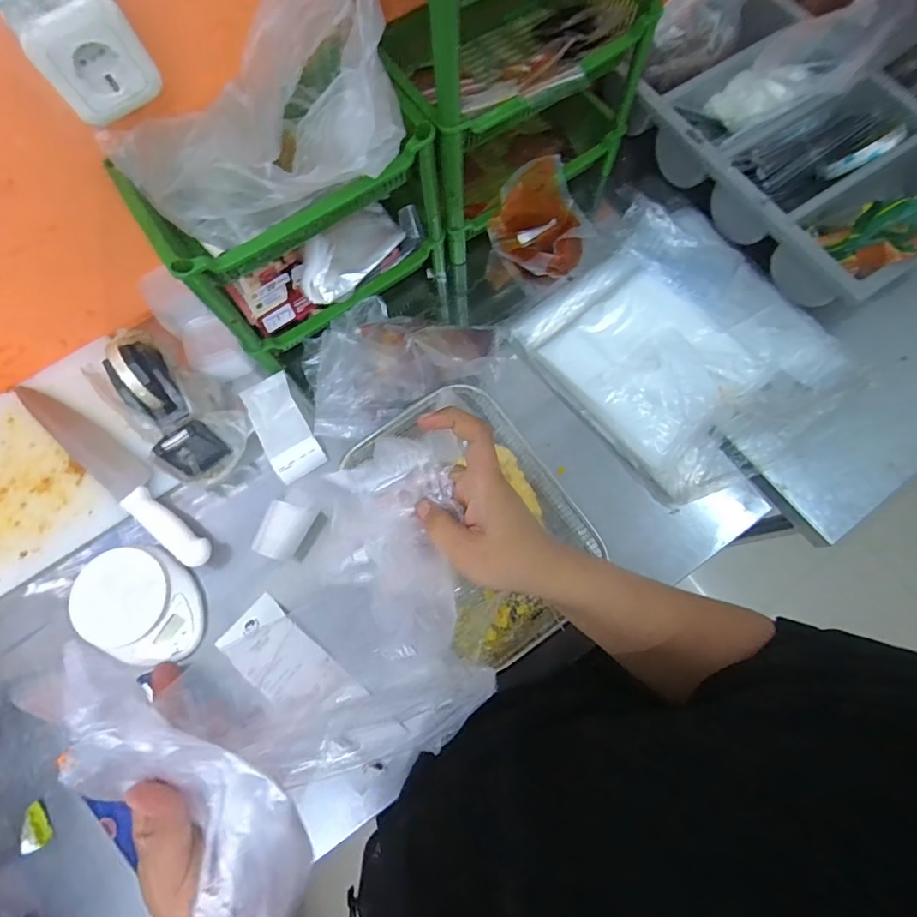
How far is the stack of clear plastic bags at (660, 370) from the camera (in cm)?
61.8
